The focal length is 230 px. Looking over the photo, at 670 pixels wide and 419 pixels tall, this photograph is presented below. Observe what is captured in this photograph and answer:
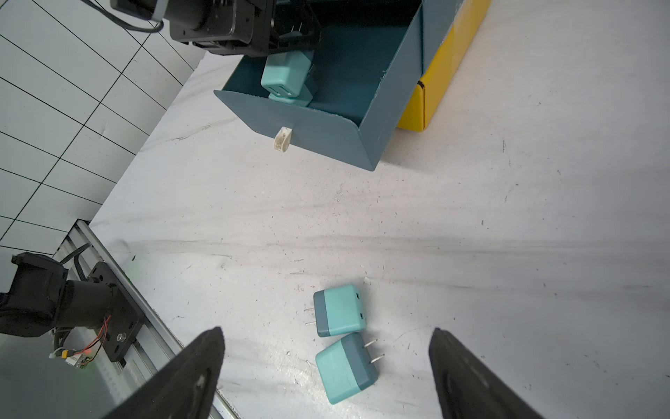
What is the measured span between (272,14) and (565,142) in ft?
0.981

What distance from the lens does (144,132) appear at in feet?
2.032

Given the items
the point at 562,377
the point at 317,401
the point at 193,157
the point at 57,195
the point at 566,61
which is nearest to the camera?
the point at 562,377

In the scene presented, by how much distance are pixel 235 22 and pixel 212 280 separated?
0.297 m

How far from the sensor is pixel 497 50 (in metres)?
0.301

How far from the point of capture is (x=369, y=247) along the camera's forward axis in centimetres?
27.1

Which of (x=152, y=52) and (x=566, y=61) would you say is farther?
(x=152, y=52)

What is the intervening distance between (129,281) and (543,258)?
578mm

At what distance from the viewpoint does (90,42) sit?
1.622 ft

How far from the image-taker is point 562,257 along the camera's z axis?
0.202 metres

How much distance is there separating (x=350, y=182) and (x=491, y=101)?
19.0 centimetres

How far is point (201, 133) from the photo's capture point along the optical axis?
50.3cm

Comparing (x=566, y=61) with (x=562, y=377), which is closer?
(x=562, y=377)

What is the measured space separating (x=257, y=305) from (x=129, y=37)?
0.651 metres

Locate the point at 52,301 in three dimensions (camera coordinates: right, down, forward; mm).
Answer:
(-376, 117, 320)

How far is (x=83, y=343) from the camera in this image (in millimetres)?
390

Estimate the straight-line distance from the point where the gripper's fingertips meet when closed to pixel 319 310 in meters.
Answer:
0.149

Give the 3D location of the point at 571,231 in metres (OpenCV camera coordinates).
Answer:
(0.216, 0.018, 0.207)

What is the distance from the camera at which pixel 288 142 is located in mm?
237

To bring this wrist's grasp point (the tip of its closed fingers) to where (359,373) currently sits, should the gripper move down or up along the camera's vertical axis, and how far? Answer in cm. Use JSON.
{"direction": "down", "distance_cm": 8.2}

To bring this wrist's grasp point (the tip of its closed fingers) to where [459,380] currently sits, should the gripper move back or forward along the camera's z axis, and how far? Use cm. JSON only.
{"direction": "back", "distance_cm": 1.9}

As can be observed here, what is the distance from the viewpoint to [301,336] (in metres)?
0.263

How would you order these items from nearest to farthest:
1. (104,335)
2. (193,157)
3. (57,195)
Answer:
(104,335), (193,157), (57,195)

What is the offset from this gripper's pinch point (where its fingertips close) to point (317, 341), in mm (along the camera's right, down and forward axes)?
(-10, 83, 159)

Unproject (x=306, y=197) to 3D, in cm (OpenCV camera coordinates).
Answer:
(-2.9, -1.7, 33.2)

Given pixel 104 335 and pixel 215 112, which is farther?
pixel 215 112

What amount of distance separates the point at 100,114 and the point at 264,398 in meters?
0.671
